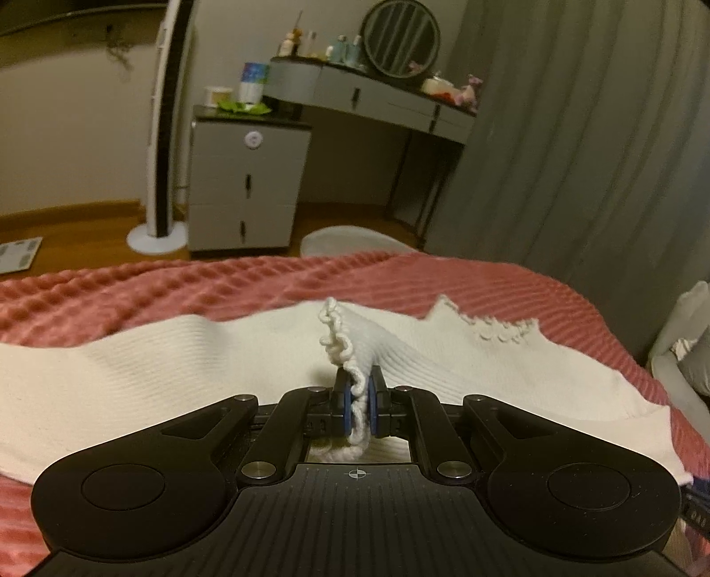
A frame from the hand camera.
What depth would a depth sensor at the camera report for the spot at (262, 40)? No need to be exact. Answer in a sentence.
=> The spot at (262, 40) is at a depth of 100 cm.
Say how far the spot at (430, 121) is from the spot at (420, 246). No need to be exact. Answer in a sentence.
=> The vector from the spot at (430, 121) to the spot at (420, 246) has a length of 67 cm.
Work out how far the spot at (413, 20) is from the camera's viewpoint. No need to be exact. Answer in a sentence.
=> Along the camera's viewing axis, the spot at (413, 20) is 117 cm out.
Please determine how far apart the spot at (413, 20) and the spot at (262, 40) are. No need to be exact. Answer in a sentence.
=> In the real scene, the spot at (413, 20) and the spot at (262, 40) are separated by 73 cm, point to point.
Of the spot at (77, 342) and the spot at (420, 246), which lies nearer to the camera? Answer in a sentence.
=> Between the spot at (77, 342) and the spot at (420, 246), the lens is nearest to the spot at (77, 342).
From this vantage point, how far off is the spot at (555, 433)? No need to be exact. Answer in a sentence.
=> From where the picture was taken, the spot at (555, 433) is about 7 cm away.
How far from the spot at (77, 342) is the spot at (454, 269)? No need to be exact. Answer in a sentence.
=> The distance of the spot at (454, 269) from the spot at (77, 342) is about 41 cm.
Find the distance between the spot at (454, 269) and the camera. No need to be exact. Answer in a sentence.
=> The distance between the lens and the spot at (454, 269) is 42 cm.
